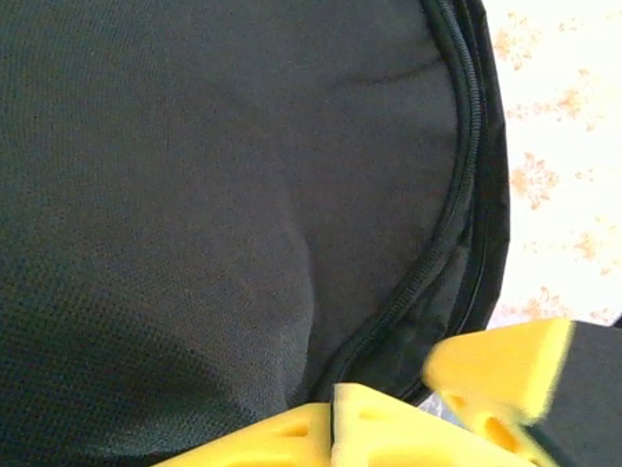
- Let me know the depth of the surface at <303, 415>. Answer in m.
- Approx. 0.084 metres
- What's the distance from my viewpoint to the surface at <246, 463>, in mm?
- Approx. 72 millimetres
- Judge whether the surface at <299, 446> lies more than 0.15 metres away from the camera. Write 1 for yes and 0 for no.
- 0
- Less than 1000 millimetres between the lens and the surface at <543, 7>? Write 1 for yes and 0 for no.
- 1
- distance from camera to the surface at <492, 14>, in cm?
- Approx. 53.9 centimetres
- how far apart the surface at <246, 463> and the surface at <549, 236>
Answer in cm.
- Approx. 53.3 centimetres
